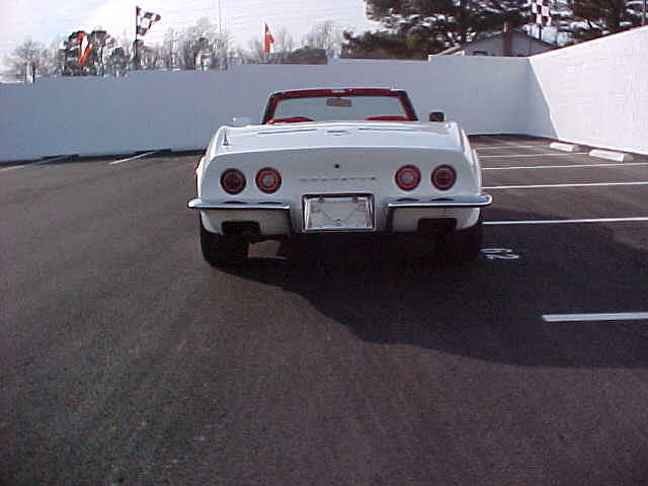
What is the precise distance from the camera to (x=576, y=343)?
3.96 metres

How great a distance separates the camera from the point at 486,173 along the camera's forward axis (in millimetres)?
12477

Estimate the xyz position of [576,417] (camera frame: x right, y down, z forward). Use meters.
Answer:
(0.97, 0.67, 3.04)

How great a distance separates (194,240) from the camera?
23.4 feet

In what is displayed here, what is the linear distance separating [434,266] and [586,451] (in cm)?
306

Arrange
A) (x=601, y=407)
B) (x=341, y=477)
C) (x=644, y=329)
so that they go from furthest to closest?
(x=644, y=329)
(x=601, y=407)
(x=341, y=477)

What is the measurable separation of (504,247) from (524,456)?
12.7 ft

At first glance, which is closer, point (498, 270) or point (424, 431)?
point (424, 431)

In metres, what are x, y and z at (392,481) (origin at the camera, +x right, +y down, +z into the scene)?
(0.22, 0.77, 2.57)

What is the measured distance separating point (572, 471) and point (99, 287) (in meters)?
3.70

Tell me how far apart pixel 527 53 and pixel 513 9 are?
9.98ft

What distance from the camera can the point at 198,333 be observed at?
4.25m

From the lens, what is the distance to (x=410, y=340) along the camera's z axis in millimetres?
4062

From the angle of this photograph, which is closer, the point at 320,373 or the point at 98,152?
the point at 320,373

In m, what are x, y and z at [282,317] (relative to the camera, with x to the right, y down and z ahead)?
(-0.24, 0.43, 4.56)

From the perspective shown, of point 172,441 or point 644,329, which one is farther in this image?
point 644,329

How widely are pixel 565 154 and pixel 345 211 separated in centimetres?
1212

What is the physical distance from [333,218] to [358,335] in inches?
36.6

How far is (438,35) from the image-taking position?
41.1 m

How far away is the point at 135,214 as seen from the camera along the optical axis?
29.8ft

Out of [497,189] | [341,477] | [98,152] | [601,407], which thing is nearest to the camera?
[341,477]

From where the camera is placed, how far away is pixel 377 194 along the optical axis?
489 cm

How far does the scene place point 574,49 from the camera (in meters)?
18.7
